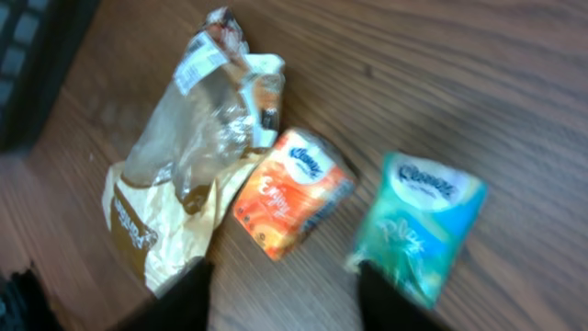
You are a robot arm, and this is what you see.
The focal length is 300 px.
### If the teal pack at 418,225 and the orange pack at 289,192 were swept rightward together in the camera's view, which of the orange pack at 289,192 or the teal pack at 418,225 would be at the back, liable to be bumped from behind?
The orange pack.

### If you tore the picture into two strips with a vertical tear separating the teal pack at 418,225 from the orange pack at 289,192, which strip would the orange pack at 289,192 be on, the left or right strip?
Left.

